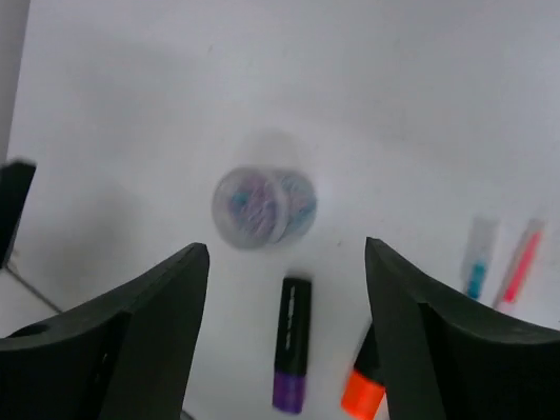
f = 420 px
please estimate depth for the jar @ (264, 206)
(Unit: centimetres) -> 28.2 cm
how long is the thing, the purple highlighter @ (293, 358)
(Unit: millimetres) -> 105 mm
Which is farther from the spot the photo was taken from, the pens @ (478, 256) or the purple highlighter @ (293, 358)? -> The purple highlighter
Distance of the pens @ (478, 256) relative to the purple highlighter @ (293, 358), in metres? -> 0.155 m
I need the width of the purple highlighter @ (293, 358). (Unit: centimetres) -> 2.4 cm
